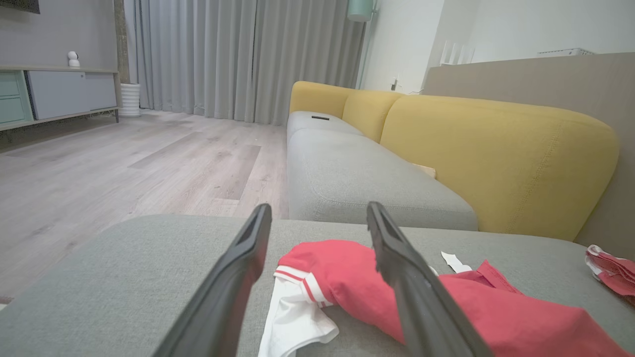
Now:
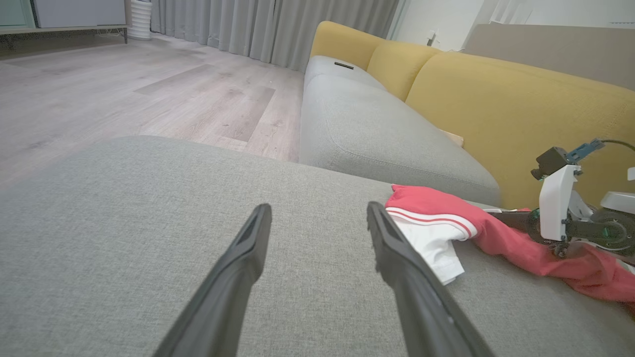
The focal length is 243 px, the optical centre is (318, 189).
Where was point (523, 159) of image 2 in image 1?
[489, 182]
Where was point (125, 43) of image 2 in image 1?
[116, 122]
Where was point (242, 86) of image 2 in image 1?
[230, 147]
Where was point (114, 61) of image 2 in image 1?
[108, 141]
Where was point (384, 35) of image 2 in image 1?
[353, 86]
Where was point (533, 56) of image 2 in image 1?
[482, 89]
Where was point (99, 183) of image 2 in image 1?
[118, 265]
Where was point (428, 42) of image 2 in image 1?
[392, 87]
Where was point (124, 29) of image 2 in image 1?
[115, 110]
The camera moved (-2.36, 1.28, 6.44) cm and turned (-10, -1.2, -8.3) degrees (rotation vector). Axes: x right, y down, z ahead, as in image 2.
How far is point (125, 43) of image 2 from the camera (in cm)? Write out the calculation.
Same point in image 1: (116, 122)
Lens distortion: too large to triangulate
Depth ≈ 220.2 cm
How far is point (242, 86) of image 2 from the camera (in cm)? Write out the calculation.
Same point in image 1: (230, 147)
Lens distortion: small
Without the rotation = (230, 147) rotated by (10, 1.2, 8.3) degrees = (242, 89)
Shift in y = 89 - 86 = 3 px, too small to triangulate
Depth ≈ 203.5 cm
